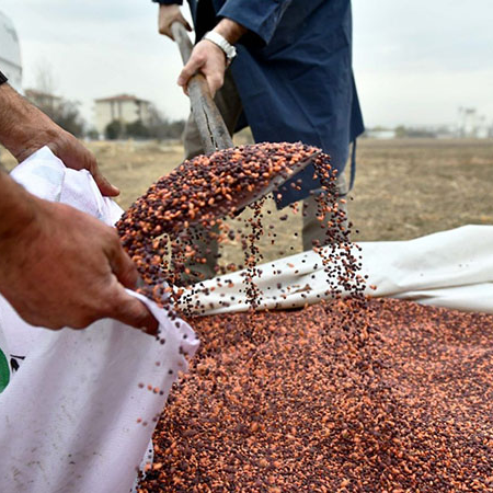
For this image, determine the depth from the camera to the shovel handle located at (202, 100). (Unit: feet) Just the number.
5.2
